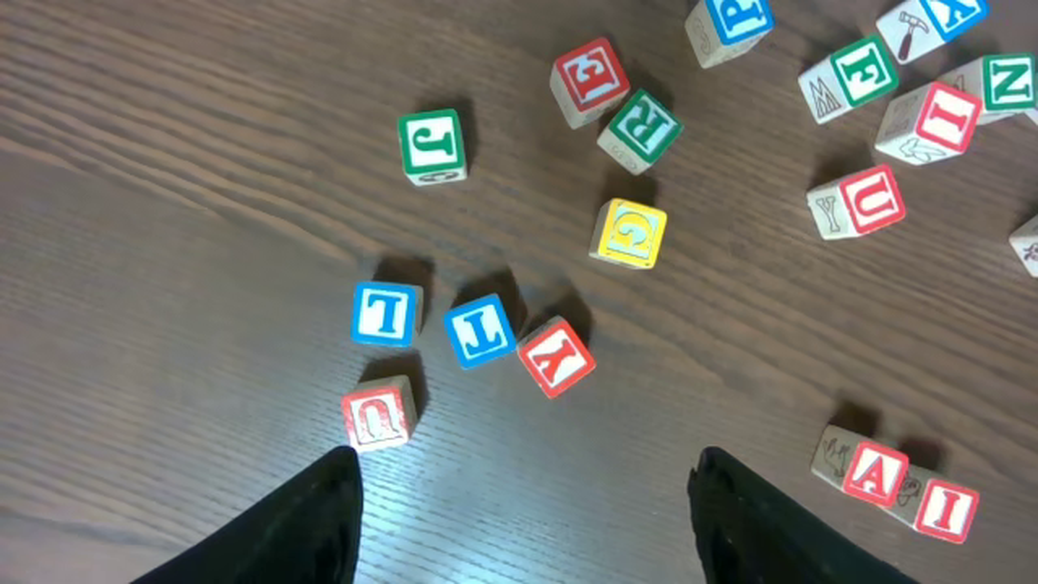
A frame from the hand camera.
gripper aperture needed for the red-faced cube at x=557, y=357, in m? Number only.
0.030
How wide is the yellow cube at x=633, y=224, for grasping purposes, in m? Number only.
0.034
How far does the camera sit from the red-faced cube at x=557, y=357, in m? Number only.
0.268
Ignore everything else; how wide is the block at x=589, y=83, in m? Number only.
0.036
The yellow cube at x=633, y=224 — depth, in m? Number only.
0.267
